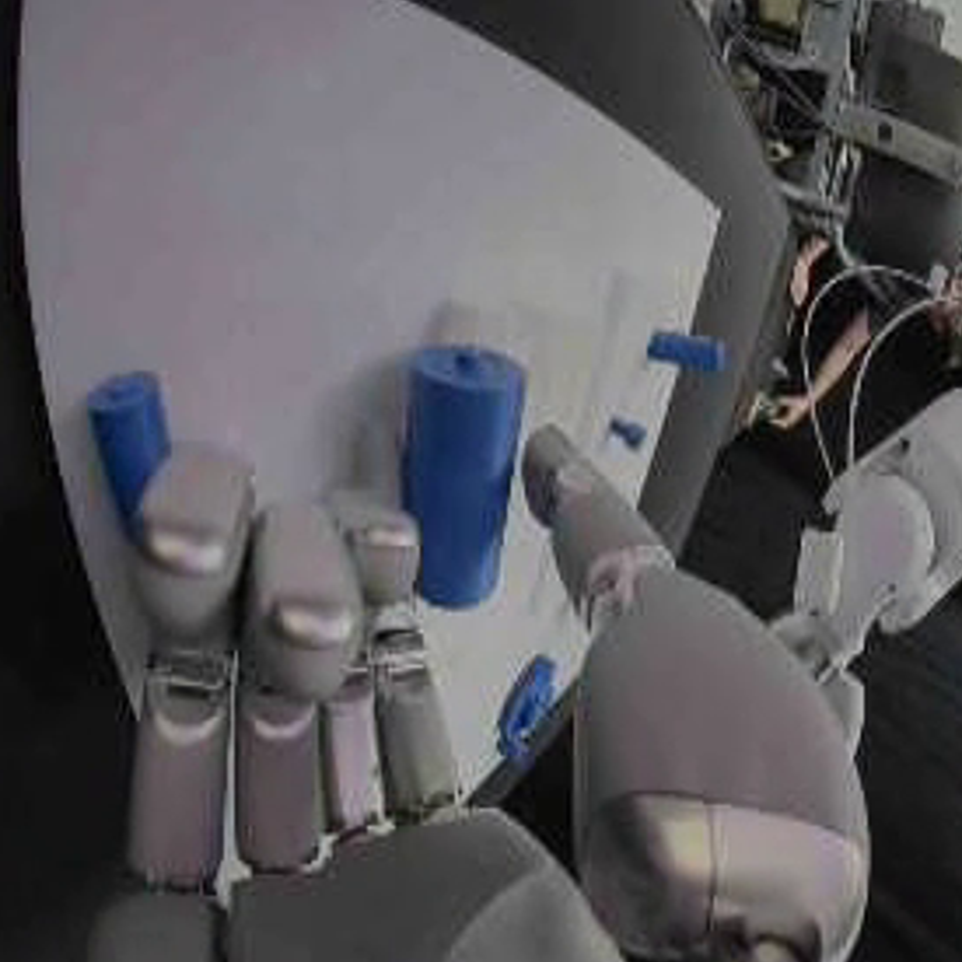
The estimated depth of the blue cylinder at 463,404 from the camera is 13 cm.
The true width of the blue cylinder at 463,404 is 3 cm.
